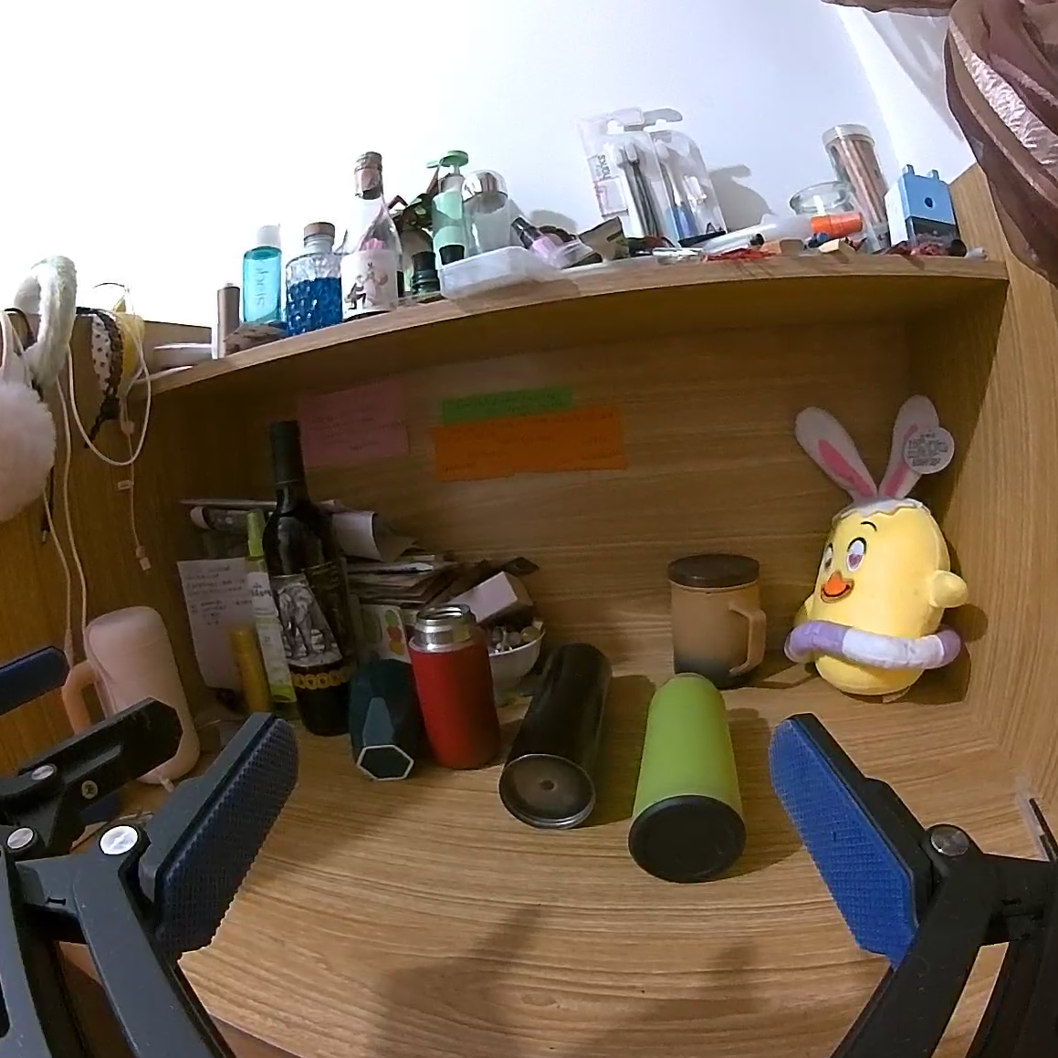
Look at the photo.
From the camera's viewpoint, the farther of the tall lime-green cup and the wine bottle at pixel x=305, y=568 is the wine bottle.
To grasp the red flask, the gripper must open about 5.8 cm.
